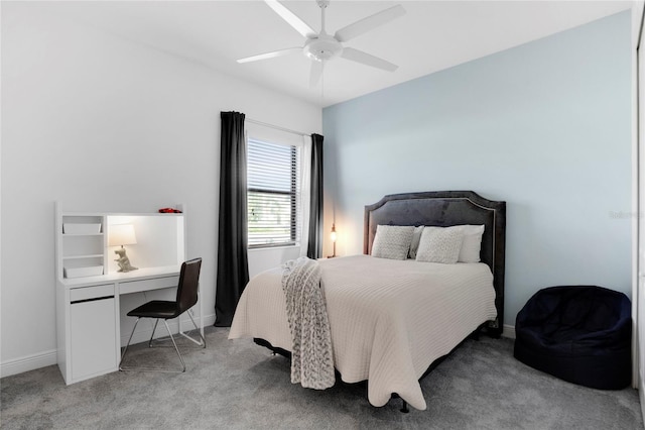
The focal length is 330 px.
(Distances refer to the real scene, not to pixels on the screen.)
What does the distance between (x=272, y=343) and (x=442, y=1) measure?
2862mm

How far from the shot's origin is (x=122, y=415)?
6.53 ft

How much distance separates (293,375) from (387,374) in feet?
2.21

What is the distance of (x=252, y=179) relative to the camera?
4.18 metres

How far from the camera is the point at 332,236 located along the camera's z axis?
4797mm

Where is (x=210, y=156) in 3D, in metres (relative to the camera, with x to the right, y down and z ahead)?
(-1.25, -0.64, 3.70)

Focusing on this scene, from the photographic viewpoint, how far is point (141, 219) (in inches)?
127

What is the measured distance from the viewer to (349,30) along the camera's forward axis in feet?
7.07

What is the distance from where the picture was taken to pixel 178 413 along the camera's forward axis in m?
2.00

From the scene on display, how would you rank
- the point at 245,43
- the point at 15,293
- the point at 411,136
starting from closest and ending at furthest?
the point at 15,293
the point at 245,43
the point at 411,136

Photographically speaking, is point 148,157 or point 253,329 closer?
point 253,329

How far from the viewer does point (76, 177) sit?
282 centimetres

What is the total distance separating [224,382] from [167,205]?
1834 millimetres

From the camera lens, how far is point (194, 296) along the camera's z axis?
2.87 m

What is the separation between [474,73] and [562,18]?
2.81 ft

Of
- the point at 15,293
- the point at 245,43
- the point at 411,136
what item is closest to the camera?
the point at 15,293

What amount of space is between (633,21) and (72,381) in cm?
464

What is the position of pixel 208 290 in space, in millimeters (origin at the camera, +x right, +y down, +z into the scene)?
(-1271, 834, 3703)

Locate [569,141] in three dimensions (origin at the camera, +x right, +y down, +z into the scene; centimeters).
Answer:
(219, -65, 295)

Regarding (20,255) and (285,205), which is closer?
(20,255)

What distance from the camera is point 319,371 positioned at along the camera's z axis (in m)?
2.01

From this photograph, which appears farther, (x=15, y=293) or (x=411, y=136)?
(x=411, y=136)

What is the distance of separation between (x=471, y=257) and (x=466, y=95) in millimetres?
1745
